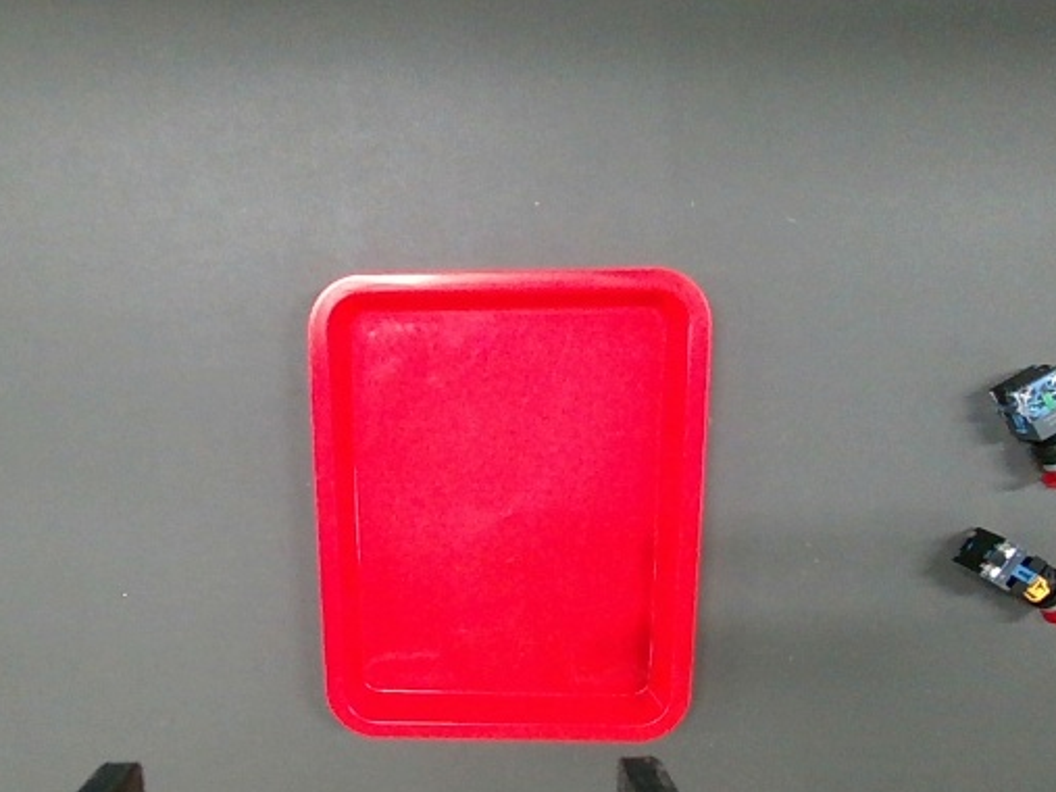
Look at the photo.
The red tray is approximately 26.8 cm in width.
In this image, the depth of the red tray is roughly 57.1 cm.
